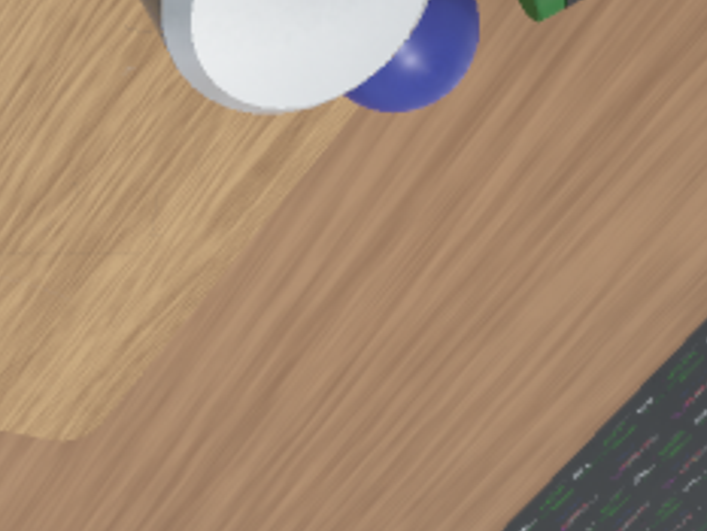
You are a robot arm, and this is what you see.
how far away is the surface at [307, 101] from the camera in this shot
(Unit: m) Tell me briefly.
The surface at [307, 101] lies at roughly 0.214 m from the camera.
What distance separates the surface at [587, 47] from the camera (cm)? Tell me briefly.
The surface at [587, 47] is at a depth of 43.4 cm.
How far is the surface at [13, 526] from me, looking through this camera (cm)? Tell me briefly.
Seen from the camera, the surface at [13, 526] lies at a depth of 49.0 cm.
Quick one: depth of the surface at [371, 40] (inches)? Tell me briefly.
The camera sees the surface at [371, 40] at a depth of 8.3 in.
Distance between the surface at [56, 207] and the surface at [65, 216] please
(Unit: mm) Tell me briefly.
As the crow flies, the surface at [56, 207] to the surface at [65, 216] is 6 mm.
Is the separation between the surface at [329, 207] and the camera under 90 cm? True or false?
True.
